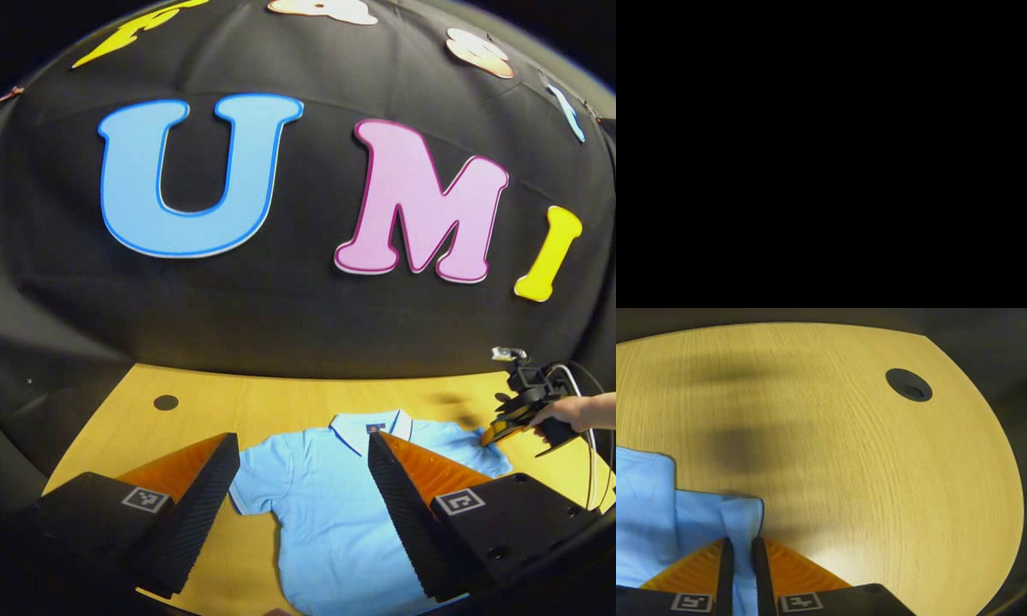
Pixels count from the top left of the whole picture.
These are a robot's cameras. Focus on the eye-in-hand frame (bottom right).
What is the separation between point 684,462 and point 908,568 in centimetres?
20.6

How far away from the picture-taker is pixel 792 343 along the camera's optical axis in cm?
23.6

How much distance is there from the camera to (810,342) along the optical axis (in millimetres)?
244

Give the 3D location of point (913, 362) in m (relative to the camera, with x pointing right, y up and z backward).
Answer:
(0.135, 0.143, -0.282)

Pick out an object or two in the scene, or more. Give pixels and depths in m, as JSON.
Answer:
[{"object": "wooden table", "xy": [859, 473], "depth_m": 0.194}]

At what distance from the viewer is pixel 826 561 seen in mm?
156

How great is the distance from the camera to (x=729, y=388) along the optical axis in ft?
0.628

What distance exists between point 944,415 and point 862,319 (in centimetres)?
18.7

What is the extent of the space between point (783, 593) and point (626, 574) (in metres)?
0.119

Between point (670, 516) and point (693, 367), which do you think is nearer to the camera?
point (670, 516)

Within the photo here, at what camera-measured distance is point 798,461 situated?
0.600 ft

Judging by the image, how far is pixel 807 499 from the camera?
174 mm

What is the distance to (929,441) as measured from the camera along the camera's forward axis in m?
0.230

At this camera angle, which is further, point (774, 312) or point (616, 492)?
point (774, 312)

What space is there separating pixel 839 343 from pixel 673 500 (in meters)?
0.261

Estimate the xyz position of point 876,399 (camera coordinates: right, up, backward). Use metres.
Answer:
(0.059, 0.069, -0.231)

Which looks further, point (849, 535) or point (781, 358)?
point (781, 358)

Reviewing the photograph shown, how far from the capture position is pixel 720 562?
10.5 cm
